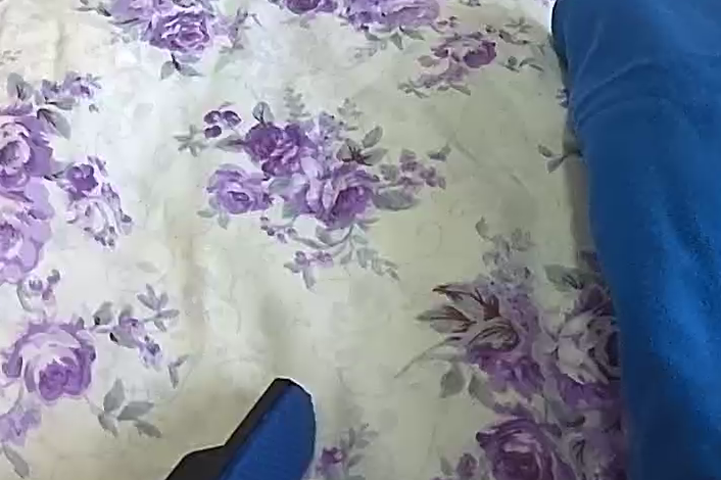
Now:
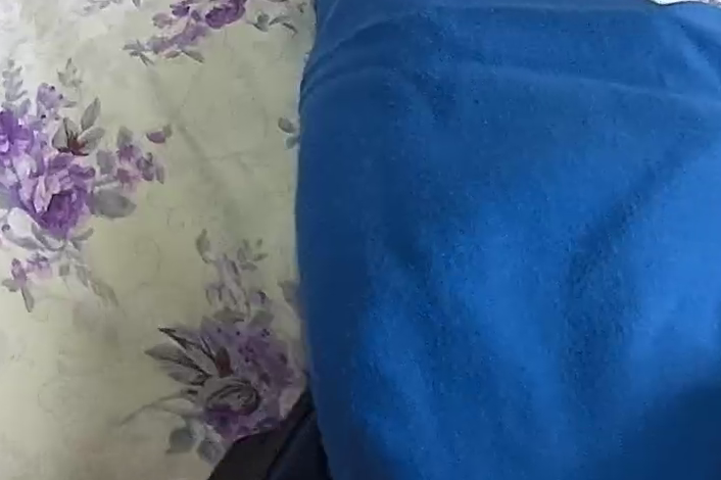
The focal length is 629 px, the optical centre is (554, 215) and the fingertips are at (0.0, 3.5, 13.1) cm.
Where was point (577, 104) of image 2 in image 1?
out of view
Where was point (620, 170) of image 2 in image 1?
out of view
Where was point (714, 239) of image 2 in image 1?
out of view
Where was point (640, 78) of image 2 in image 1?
out of view
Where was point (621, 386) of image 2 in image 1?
out of view
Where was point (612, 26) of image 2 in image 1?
out of view
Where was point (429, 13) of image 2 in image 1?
[684, 55]
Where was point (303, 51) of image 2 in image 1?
[554, 88]
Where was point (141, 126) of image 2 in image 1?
[422, 148]
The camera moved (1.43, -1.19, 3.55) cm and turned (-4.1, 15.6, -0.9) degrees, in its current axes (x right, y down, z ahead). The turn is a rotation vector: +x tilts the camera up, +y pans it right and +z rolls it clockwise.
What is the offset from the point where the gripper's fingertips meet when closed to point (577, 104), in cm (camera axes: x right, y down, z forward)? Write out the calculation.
Same point in image 1: out of view, so can't triangulate
Depth ≈ 11.5 cm
Right of the camera = (x − centre x) × depth / focal length = (577 − 554) × 11.5 / 629 = 0.4 cm
Down from the camera = (y − centre y) × depth / focal length = (104 − 215) × 11.5 / 629 = -2.0 cm
Offset = (right, down, depth) − fingertips = (0.4, -2.0, 11.5) − (0.0, 3.5, 13.1) = (0.4, -5.5, -1.6) cm
Between the fingers? no
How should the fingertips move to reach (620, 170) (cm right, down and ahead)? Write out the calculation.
Same point in image 1: out of view, so can't triangulate
Depth ≈ 11.1 cm
Right of the camera = (x − centre x) × depth / focal length = (620 − 554) × 11.1 / 629 = 1.2 cm
Down from the camera = (y − centre y) × depth / focal length = (170 − 215) × 11.1 / 629 = -0.8 cm
Offset = (right, down, depth) − fingertips = (1.2, -0.8, 11.1) − (0.0, 3.5, 13.1) = (1.2, -4.3, -2.0) cm
Between the fingers? no
